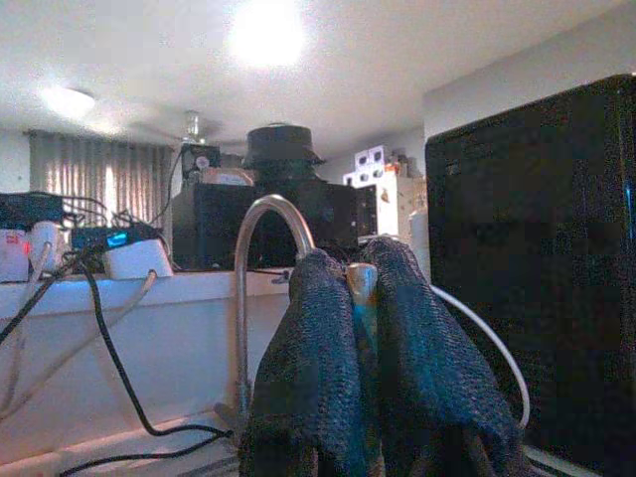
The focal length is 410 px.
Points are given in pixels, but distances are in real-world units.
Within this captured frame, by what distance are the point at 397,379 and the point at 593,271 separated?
48.5cm

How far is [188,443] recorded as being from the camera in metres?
0.53

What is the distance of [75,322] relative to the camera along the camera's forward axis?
0.47m

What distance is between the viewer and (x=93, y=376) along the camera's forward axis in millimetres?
483

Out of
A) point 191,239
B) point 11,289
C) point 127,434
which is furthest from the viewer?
point 191,239

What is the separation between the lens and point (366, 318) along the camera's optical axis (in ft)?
0.26

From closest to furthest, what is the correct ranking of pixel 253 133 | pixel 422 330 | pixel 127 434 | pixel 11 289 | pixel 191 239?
pixel 422 330 < pixel 11 289 < pixel 127 434 < pixel 191 239 < pixel 253 133

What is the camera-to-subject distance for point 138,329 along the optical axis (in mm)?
507

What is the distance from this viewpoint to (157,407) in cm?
51.9

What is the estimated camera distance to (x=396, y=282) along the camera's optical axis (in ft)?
0.25

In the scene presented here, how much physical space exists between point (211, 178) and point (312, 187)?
0.18 meters

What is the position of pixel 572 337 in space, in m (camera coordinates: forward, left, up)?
(0.472, -0.297, -0.113)

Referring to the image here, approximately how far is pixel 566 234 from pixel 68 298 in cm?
57.8

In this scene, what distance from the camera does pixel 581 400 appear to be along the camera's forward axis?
1.541 ft

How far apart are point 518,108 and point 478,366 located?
21.11 inches

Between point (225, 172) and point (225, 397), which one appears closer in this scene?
point (225, 397)

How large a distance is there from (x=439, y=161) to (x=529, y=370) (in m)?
0.32

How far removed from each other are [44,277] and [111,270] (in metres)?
0.07

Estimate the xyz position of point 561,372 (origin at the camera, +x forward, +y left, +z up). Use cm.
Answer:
(48.5, -29.1, -15.8)

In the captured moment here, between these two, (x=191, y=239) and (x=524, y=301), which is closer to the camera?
(x=524, y=301)

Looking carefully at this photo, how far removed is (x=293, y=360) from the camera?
63 millimetres

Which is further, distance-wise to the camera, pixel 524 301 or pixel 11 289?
pixel 524 301

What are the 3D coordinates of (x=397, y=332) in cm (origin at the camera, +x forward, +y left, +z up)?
(6.7, -1.3, -1.5)
